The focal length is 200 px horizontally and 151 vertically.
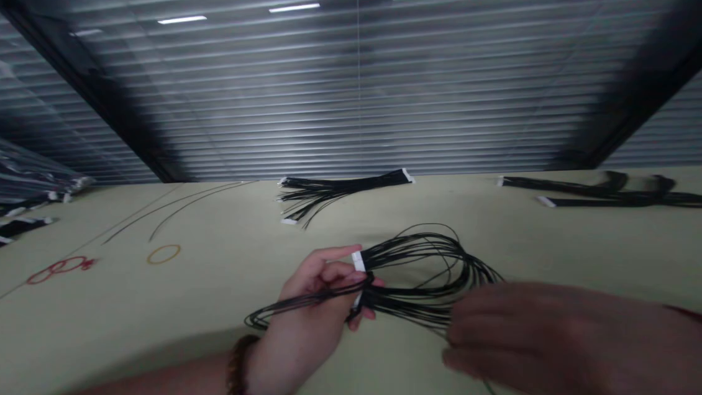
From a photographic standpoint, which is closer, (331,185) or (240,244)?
(240,244)

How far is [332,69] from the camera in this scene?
0.359m

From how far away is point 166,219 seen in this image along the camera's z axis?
35.7cm

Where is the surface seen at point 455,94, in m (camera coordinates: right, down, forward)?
(0.201, -0.268, 0.396)

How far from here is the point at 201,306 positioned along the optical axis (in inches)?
9.05

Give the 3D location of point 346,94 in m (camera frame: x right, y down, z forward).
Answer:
(-0.011, -0.281, 0.391)

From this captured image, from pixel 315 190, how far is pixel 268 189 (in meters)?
0.116

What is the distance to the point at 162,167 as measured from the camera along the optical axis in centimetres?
47.2

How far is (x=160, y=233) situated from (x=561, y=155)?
906 millimetres

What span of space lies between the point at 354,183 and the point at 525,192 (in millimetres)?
340

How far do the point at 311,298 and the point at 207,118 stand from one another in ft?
1.706

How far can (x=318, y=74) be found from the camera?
0.367 metres

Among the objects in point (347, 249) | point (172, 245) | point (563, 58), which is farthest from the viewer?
point (563, 58)

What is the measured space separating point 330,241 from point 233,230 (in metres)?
0.174

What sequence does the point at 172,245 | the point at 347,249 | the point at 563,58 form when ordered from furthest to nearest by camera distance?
the point at 563,58 → the point at 172,245 → the point at 347,249

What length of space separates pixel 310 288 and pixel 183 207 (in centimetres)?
40.0

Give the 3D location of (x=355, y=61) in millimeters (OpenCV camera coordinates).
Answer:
(6, -334, 352)

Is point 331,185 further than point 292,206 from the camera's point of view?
Yes

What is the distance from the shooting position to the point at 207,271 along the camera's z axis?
0.858 feet

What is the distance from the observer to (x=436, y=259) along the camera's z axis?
26.4 centimetres

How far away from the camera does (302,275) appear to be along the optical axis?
17.3cm

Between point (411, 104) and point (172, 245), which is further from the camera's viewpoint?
point (411, 104)

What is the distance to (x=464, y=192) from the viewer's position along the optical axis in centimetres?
43.9
